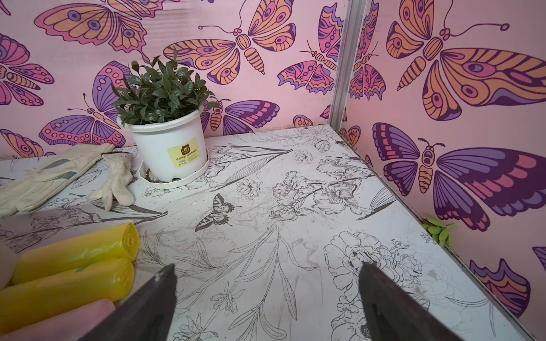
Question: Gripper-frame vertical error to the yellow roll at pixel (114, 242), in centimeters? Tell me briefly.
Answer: It's 12.6 cm down.

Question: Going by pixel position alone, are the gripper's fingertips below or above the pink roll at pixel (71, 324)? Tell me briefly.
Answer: In the picture, the gripper's fingertips are above the pink roll at pixel (71, 324).

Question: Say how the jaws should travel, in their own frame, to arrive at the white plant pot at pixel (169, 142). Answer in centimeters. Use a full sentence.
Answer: The gripper should go 20.0 cm left, 4.1 cm down and 29.9 cm forward.

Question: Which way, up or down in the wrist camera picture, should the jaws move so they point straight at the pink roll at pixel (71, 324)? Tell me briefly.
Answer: I'd say down.

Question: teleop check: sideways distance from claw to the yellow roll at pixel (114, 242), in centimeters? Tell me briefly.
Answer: Something like 22.4 cm left.

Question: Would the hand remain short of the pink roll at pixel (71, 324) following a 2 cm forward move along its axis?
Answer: Yes

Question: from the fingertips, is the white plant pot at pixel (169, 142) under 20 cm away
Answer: No

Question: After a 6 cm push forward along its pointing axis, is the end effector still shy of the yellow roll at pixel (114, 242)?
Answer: Yes

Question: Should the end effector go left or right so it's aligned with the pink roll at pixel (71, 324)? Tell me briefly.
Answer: From what I can see, left.

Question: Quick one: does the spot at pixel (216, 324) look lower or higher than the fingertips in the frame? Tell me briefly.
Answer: In the frame, the spot at pixel (216, 324) appears lower than the fingertips.

